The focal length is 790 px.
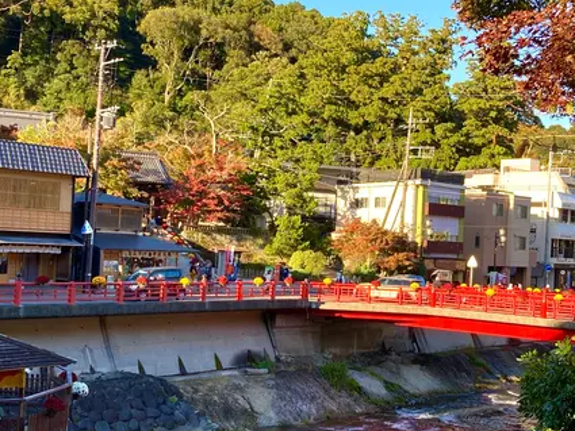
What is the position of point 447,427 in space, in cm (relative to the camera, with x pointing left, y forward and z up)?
(-613, 3038, -816)

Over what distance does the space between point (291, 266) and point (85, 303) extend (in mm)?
21691

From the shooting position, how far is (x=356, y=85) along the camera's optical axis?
62.5 m

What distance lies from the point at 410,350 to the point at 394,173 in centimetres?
1950

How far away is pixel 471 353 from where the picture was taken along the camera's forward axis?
42.8 m

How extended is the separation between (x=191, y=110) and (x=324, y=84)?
12888mm

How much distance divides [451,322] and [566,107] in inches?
877

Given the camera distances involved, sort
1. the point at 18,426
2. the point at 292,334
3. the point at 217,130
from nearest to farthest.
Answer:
the point at 18,426, the point at 292,334, the point at 217,130

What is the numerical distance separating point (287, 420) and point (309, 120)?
102 feet

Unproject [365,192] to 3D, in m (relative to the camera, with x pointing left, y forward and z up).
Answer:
(-5.52, 55.91, 1.61)

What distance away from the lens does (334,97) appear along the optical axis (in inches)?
2427

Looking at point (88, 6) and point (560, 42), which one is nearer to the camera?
point (560, 42)

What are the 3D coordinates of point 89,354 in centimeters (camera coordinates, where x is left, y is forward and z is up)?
(700, 2791, -494)

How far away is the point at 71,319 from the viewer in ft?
91.3

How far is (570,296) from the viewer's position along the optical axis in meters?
30.6

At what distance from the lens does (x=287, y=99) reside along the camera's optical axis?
56571 millimetres

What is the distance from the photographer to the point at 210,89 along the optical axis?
71.6m

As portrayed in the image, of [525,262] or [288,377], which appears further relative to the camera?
[525,262]

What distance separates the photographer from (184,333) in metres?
31.3

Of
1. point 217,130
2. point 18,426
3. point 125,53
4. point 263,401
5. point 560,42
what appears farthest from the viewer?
point 125,53

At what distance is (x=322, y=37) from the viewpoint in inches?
3034

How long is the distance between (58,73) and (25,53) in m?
3.84
